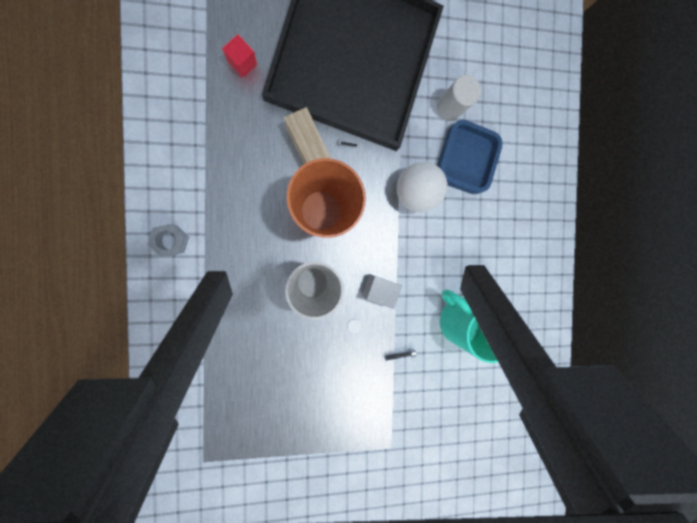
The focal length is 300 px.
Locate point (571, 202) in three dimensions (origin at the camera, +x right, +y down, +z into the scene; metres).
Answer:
(0.366, -0.098, 0.492)

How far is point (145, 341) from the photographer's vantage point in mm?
403

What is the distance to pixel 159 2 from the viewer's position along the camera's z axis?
0.39 metres

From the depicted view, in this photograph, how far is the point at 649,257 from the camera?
468mm

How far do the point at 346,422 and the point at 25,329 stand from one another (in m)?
1.23

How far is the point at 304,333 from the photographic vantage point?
1.421 ft

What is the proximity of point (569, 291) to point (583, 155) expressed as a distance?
0.923 ft

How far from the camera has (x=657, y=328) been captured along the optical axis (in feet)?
1.50

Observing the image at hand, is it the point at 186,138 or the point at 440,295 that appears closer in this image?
the point at 186,138

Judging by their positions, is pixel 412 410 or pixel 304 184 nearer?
pixel 304 184

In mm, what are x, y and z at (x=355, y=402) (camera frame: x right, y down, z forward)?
(11, 211, 449)

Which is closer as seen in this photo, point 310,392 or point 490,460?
point 310,392

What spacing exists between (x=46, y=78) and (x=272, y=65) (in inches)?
44.91

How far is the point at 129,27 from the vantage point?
38.5cm

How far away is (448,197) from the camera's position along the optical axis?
0.46 meters

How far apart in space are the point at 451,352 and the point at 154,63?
583 mm

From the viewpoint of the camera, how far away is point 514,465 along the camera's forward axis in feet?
1.63
